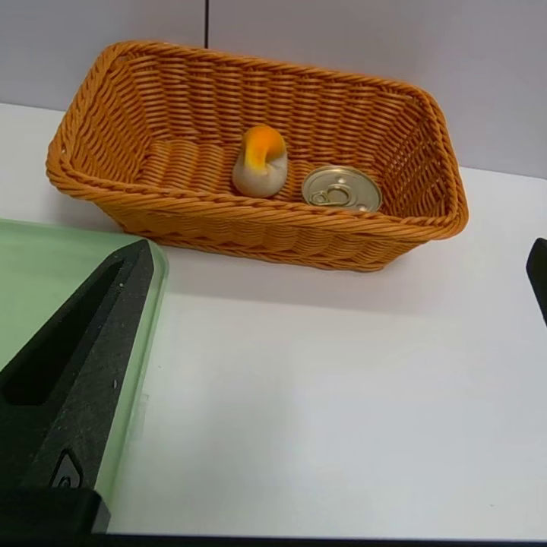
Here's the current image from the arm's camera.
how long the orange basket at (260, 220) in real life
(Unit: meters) about 0.298 metres
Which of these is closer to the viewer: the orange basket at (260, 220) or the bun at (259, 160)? the orange basket
